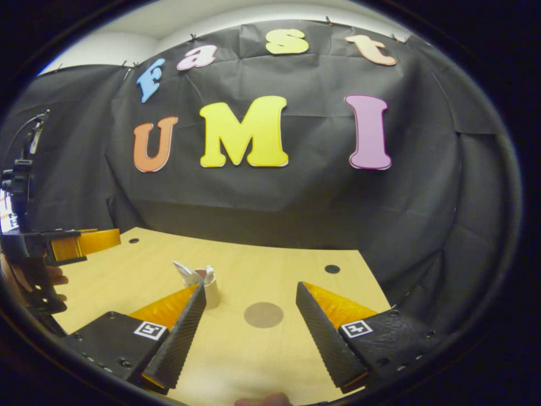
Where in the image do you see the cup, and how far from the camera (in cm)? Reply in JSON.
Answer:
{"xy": [211, 293], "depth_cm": 36.6}

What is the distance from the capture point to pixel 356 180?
615 millimetres

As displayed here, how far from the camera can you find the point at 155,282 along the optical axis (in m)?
0.420

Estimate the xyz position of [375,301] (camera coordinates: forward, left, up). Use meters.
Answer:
(0.380, -0.310, -0.312)

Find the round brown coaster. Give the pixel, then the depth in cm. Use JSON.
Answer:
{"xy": [264, 314], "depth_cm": 36.4}

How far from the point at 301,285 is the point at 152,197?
900mm

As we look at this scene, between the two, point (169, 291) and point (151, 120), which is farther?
point (151, 120)

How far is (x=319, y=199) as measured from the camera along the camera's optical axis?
0.664 metres

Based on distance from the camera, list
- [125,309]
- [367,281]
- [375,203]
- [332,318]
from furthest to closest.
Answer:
[375,203]
[367,281]
[125,309]
[332,318]

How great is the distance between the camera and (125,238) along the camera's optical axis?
676 mm

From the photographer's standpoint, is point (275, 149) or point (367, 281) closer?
point (367, 281)

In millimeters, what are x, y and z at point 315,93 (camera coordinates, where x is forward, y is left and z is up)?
(589, -193, 498)

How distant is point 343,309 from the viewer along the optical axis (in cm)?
9.4

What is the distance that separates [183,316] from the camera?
8.0 centimetres

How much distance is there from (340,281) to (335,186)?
0.376m

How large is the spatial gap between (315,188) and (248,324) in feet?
1.783

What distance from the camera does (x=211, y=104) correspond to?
2.189 ft

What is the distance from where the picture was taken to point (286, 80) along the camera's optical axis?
0.604 m

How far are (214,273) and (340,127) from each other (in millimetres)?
730
